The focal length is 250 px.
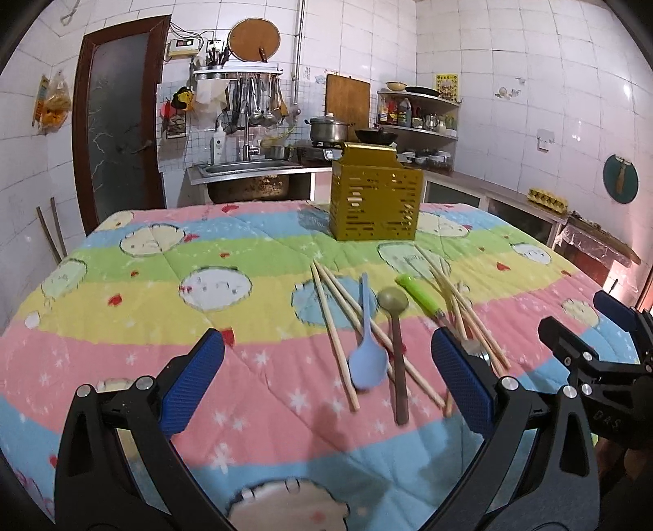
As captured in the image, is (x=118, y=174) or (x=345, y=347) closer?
(x=345, y=347)

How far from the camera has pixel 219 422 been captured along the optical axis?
0.453ft

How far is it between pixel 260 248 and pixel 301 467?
31.1 cm

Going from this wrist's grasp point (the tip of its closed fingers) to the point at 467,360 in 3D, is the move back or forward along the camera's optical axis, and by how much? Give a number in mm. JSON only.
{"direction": "back", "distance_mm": 54}

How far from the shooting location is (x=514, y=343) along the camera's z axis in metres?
0.21

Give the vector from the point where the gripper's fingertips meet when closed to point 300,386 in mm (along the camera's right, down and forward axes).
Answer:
(-20, 62, 45)

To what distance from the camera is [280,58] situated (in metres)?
1.31

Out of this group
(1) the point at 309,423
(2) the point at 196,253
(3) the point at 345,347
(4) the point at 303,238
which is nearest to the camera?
(1) the point at 309,423

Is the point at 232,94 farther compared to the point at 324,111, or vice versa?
the point at 324,111

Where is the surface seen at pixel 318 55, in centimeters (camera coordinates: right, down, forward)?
(-5.9, -152.4, 142.7)

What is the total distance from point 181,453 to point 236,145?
1.67m

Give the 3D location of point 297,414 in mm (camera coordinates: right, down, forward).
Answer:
(-20, 109, 153)

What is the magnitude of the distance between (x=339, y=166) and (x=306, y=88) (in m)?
1.58

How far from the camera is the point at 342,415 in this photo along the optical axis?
0.15 meters

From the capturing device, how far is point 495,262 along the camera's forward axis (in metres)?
0.37

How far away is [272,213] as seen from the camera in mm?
511

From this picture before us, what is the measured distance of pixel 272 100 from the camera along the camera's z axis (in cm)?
139.8

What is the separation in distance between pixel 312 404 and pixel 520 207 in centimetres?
153.4

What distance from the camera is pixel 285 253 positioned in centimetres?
36.6

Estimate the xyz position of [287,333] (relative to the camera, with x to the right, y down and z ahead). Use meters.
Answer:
(-0.036, 0.068, 0.227)

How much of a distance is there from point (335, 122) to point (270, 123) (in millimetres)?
438

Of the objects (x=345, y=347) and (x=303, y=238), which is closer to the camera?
(x=345, y=347)

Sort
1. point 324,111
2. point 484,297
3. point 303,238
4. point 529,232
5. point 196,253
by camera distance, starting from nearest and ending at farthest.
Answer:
point 484,297, point 196,253, point 303,238, point 529,232, point 324,111

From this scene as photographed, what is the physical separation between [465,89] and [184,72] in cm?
218.8

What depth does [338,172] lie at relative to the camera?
1.296 feet

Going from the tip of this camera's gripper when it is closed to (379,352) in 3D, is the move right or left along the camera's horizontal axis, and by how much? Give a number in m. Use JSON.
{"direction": "right", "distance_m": 0.045}

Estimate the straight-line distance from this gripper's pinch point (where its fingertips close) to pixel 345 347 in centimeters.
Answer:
9.6
